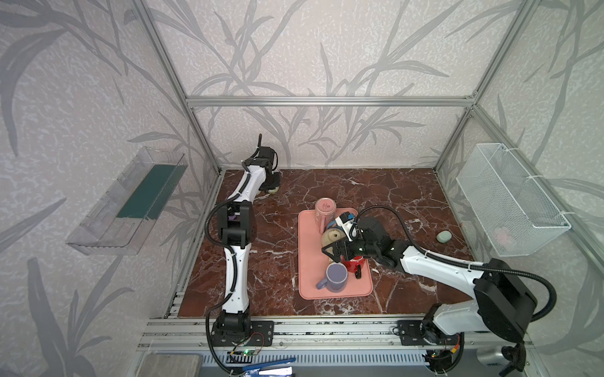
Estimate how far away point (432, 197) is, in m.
1.125
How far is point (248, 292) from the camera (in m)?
0.841
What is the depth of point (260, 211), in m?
1.075
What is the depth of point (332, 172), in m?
1.228
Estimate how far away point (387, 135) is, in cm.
113.9
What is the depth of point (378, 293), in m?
0.837
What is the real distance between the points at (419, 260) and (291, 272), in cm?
49.6
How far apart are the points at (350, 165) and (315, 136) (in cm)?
26.8
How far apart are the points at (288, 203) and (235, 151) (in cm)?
40.0
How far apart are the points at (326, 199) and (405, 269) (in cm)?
43.7
